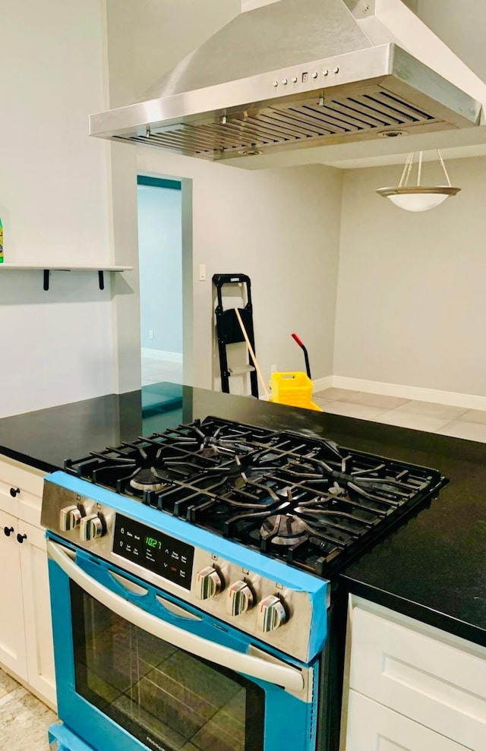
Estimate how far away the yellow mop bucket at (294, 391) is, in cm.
387.9
